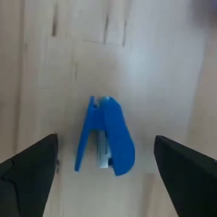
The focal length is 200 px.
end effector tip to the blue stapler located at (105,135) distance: 12 mm
